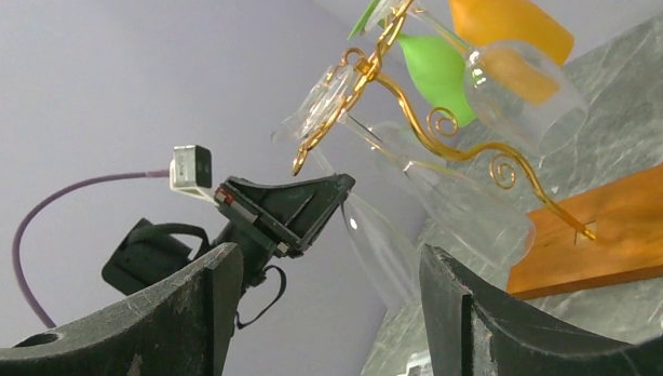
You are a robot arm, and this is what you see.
Q: Answer this for the image: the spot at column 574, row 247 closer to the camera than the spot at column 600, row 107?
A: Yes.
Q: How far away does the spot at column 654, row 224 sit from the point where this was shot? (in meters) No need to be exact.
A: 0.43 meters.
Q: How much distance separates the camera from the spot at column 605, row 309? (in meters) No need to be exact.
A: 0.45 meters.
Q: Camera-to-spot at column 225, row 54 range? (in meters) No need to be exact.
A: 0.86 meters.
